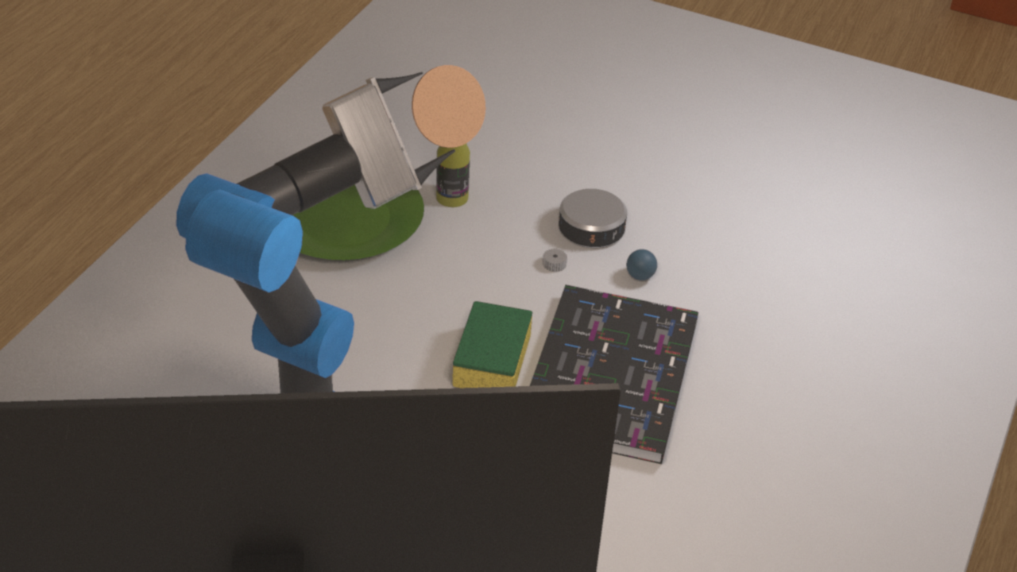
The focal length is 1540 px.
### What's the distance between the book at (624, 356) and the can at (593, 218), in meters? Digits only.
0.23

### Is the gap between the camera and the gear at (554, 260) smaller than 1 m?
nope

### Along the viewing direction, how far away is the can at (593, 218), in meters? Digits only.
1.92

